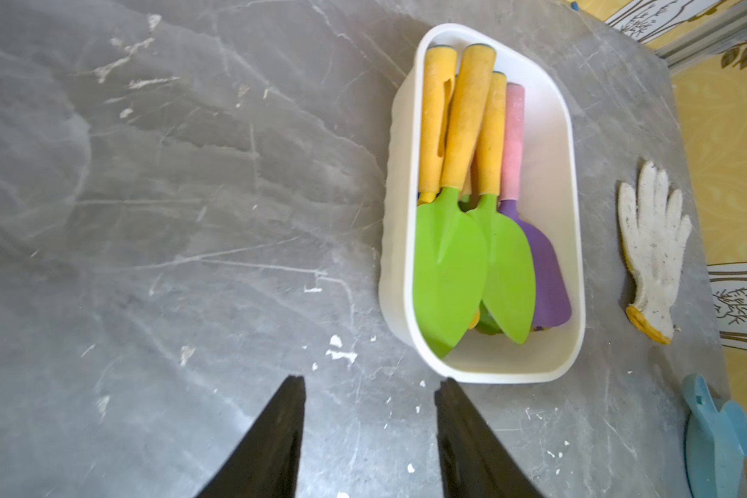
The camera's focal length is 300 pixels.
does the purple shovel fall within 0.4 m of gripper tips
Yes.
